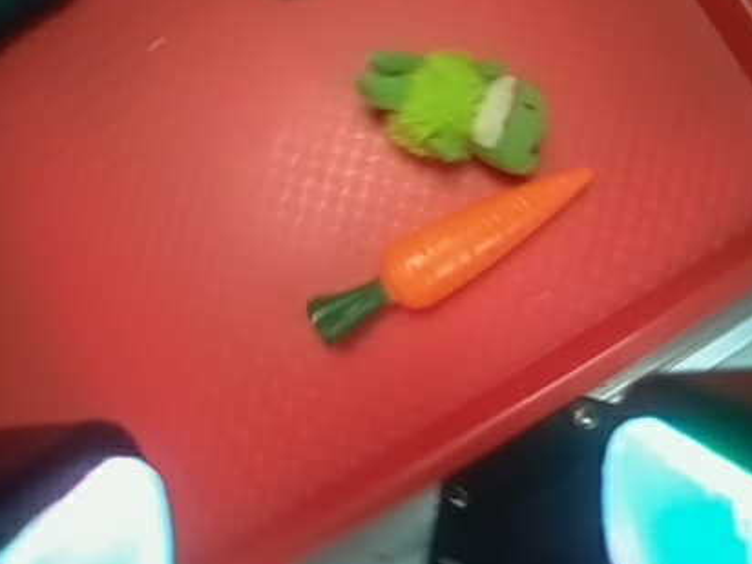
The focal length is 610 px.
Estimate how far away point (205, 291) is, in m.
0.259
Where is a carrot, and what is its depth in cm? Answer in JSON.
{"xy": [477, 243], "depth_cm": 23.2}
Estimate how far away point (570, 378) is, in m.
0.235
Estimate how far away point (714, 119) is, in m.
0.254
